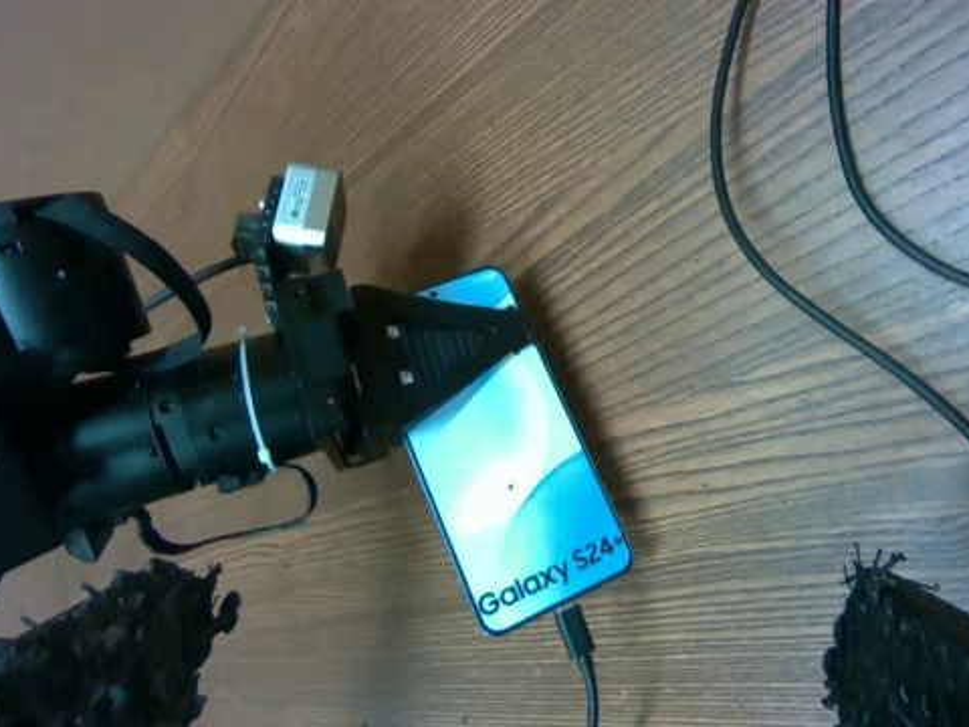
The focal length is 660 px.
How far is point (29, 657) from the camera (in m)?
0.064
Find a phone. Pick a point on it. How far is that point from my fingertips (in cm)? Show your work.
Where the fingertips would meet: at (529, 601), depth ≈ 9.5 cm
Phone: at (529, 528), depth ≈ 29.3 cm
Forward = object depth - fingertip depth = 29.3 - 9.5 = 19.8 cm
Right of the fingertips ≈ 0.0 cm
Down from the fingertips ≈ 4.0 cm
Straight-line distance = sqrt(forward^2 + right^2 + down^2) = sqrt(19.8^2 + 0.0^2 + 4.0^2) = 20.2 cm
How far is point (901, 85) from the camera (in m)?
0.245
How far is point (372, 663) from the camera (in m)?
0.451
